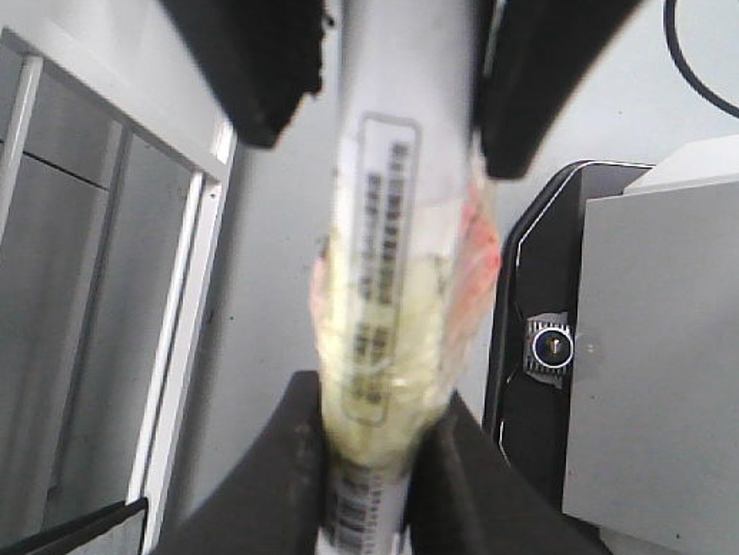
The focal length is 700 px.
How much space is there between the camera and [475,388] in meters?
1.021

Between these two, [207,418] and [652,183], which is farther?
[207,418]

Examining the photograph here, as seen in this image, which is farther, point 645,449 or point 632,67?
point 632,67

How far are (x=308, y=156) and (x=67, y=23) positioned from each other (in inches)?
26.79

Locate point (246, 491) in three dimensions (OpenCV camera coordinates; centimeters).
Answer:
(-1.4, 2.3, 8.0)

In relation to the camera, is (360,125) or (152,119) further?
(152,119)

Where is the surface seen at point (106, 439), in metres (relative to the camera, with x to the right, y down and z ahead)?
(-0.380, 0.233, 1.049)

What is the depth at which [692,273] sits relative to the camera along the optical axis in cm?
59.9

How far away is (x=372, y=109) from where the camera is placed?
0.066 metres

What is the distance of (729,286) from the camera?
54.7 cm

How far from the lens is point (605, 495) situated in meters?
0.726

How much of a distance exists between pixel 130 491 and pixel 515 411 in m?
0.479

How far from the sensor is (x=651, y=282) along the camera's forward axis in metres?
0.666

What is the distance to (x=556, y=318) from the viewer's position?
868 mm

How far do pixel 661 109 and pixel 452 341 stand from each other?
104.1 centimetres

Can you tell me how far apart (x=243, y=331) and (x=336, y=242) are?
0.996 metres

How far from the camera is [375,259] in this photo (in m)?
0.078

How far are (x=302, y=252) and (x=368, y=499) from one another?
97.0 cm

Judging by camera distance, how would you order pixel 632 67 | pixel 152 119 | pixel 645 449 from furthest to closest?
pixel 632 67 > pixel 645 449 > pixel 152 119

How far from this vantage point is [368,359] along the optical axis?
86 mm

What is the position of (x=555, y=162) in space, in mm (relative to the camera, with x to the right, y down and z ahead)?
(272, -168, 1022)

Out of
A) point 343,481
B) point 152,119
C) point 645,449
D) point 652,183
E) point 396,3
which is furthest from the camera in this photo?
point 652,183
